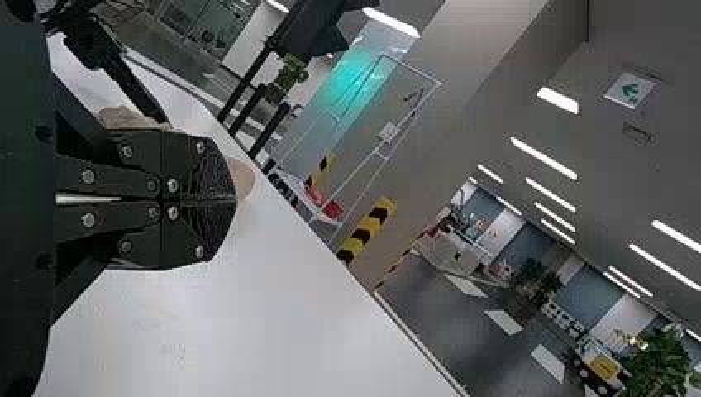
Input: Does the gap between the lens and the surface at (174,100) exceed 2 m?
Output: No
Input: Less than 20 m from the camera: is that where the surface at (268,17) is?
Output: Yes
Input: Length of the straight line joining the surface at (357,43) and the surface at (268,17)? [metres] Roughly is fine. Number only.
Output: 6.5
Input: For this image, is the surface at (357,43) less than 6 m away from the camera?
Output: Yes
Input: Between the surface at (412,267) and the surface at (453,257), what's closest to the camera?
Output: surface at (412,267)
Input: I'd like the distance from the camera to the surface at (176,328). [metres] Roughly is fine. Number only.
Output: 0.3
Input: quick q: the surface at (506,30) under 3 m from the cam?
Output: Yes
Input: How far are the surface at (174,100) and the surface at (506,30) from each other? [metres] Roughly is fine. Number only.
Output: 2.1
